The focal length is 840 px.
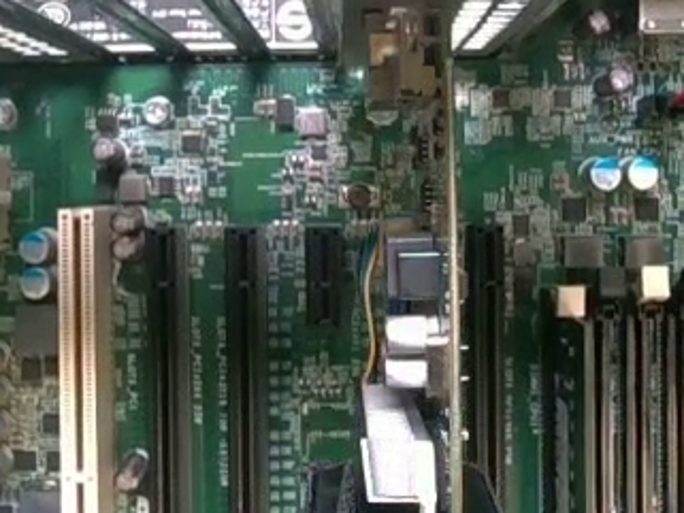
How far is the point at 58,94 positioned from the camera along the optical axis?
0.218 meters

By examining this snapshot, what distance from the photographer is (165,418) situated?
0.723 feet

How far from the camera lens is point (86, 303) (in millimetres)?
210

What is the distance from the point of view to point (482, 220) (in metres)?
0.219

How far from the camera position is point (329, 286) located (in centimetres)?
21.3

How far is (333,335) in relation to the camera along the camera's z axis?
0.730ft

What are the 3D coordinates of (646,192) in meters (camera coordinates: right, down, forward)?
(0.079, -0.017, 0.217)

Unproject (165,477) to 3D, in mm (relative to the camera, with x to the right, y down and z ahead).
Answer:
(-46, 57, 221)

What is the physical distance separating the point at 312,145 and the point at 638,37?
89 mm

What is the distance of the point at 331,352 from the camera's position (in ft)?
0.731

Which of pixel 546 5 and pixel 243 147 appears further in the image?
pixel 243 147

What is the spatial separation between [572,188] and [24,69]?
5.81 inches

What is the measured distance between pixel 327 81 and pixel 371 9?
7.1 centimetres

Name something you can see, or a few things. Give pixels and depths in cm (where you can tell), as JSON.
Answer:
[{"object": "gpu", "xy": [403, 362]}, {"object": "motherboard", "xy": [676, 256], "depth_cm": 21.9}]

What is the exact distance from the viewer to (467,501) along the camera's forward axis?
0.133 meters

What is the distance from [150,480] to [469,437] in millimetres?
84

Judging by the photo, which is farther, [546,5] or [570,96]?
[570,96]
